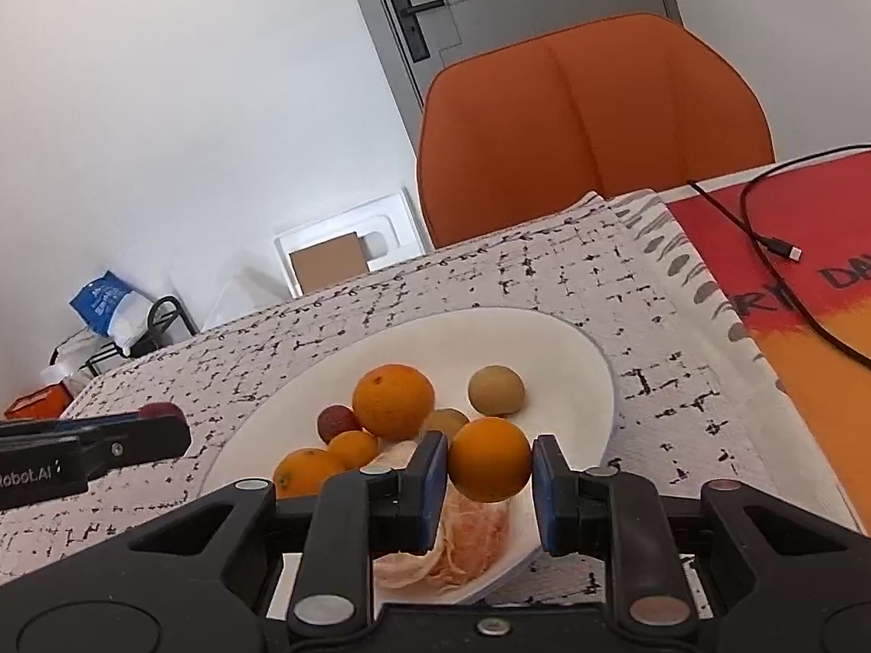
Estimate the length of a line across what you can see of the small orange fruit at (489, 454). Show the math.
Physical size ~ 2.0 cm
Edges: (489, 417), (489, 502)
Apparent size = 502 - 417 = 85 px
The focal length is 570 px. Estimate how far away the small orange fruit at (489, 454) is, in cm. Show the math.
Distance = focal length * physical size / apparent size = 570 * 2.0 / 85 = 13.4 cm
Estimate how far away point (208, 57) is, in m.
1.495
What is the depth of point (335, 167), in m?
1.677
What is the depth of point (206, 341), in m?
0.539
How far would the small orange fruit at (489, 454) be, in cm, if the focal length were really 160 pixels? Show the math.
Distance = focal length * physical size / apparent size = 160 * 2.0 / 85 = 3.8 cm
